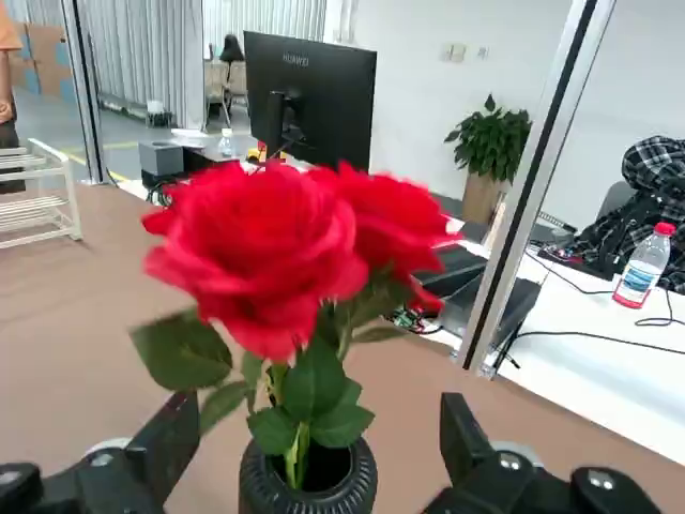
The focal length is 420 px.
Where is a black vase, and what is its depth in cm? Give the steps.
Position in the image: (340, 477)
Edge pixels: (240, 475), (377, 475)
Apparent size = 377 - 240 = 137 px
Actual size ≈ 8.2 cm
Depth = focal length · actual size / apparent size = 420 · 8.2 / 137 = 25.1 cm
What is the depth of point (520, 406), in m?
0.626
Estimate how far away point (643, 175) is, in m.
1.118
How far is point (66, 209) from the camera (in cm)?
90.2
